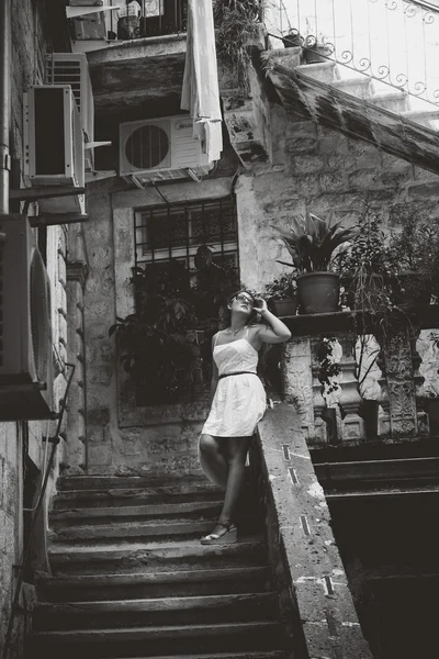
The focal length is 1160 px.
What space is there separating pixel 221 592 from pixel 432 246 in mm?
3230

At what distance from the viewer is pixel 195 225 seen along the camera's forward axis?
1281 cm

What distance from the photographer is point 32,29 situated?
9562 millimetres

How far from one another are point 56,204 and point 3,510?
2.86 meters

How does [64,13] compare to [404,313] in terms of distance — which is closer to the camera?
[404,313]

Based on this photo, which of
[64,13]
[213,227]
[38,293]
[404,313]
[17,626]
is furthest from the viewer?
[213,227]

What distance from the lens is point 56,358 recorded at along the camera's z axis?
392 inches

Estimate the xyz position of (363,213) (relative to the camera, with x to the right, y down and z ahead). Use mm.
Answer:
(1496, -1200, 12055)

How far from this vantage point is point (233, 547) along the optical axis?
818 cm

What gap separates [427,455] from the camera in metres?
8.48

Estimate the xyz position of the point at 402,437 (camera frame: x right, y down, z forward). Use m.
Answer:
(1.35, 0.80, 8.56)

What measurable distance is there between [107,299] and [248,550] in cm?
502

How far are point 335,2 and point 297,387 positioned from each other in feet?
16.7

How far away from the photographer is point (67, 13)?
1005 centimetres

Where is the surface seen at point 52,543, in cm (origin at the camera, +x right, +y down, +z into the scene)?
(-127, 162, 885)

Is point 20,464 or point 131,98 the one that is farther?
point 131,98

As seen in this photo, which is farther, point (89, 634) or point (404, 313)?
point (404, 313)

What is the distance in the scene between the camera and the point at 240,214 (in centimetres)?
1248

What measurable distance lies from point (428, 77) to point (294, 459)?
5.39 metres

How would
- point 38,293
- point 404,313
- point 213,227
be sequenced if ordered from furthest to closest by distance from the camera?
1. point 213,227
2. point 404,313
3. point 38,293

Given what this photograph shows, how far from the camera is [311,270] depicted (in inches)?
367

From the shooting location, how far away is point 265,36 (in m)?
11.6

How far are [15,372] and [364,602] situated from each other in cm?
412
